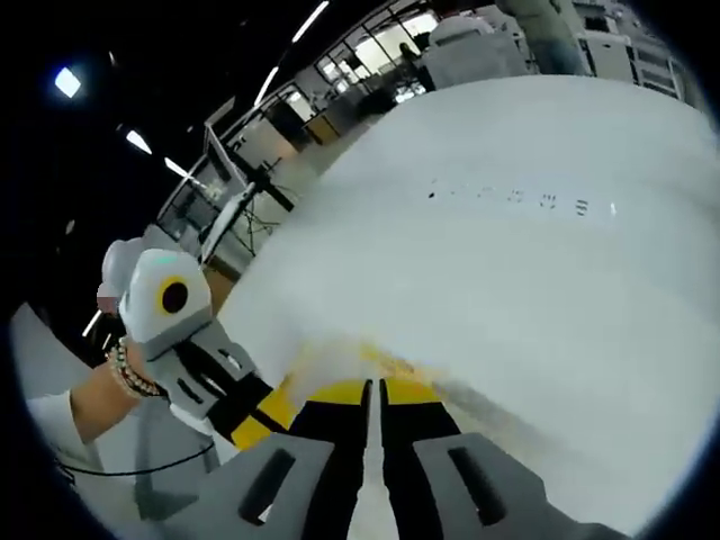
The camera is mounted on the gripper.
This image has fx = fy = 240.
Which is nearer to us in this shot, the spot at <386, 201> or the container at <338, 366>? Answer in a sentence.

The container at <338, 366> is closer to the camera.

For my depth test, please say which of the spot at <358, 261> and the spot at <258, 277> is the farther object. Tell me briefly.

The spot at <258, 277>, I'd say.

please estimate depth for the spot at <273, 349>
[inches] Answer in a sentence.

It's about 13.8 inches away.

